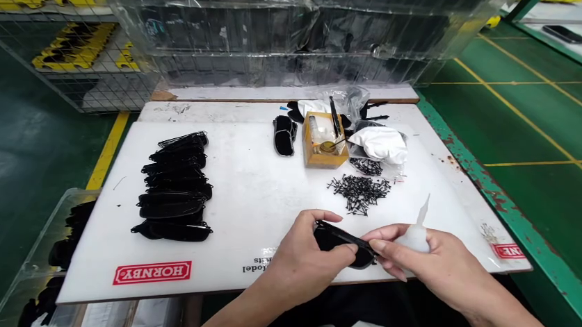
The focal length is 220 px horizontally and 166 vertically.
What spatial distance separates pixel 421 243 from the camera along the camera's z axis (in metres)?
0.194

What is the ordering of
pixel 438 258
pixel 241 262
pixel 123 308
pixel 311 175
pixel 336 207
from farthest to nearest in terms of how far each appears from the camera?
pixel 123 308
pixel 311 175
pixel 336 207
pixel 241 262
pixel 438 258

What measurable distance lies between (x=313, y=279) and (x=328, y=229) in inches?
2.85

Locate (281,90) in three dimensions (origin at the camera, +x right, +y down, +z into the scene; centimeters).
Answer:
(-2.3, -21.9, 53.1)

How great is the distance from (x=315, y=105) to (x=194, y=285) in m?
0.444

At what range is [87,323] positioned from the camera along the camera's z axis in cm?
48.8

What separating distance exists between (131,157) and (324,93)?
402mm

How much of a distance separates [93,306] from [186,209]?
66.3cm

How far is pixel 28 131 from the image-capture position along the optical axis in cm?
138.0

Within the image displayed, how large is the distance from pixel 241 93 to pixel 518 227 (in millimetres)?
617

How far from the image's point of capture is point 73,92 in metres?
1.291

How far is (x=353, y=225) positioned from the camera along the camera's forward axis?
302 millimetres

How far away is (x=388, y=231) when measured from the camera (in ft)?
0.720

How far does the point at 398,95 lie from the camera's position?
0.541 metres

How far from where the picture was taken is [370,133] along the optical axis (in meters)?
0.378

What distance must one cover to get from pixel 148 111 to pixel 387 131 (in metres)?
0.457

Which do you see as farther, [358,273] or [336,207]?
[336,207]

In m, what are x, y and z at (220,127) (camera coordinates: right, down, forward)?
(-0.136, -0.090, 0.426)

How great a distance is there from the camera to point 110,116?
4.961ft

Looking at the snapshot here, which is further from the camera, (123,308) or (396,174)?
(123,308)

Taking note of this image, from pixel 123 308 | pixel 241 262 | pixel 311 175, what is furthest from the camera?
pixel 123 308

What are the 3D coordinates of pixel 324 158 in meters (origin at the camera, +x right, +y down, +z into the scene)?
(0.052, -0.008, 0.338)
